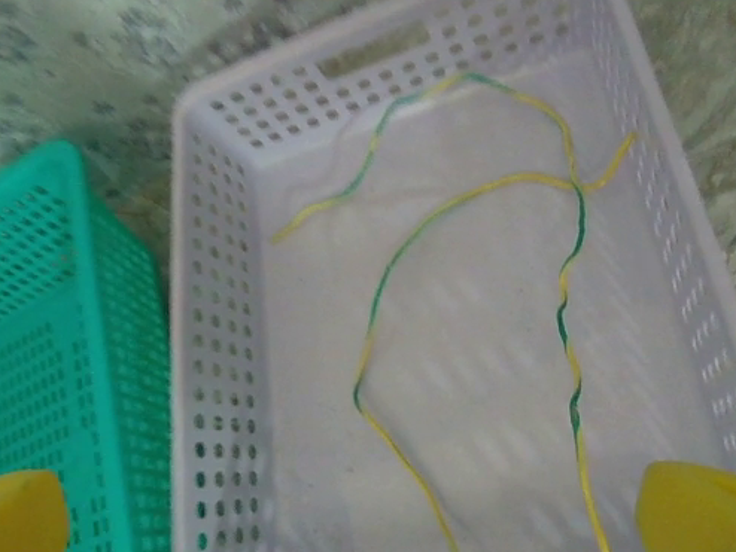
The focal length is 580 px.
depth at the surface at x=577, y=508 ... 28.4 cm
the surface at x=470, y=525 depth (from camera) ... 29.9 cm
the surface at x=435, y=301 camera range ... 34.1 cm
sensor-to-surface at x=237, y=231 distance ... 38.1 cm
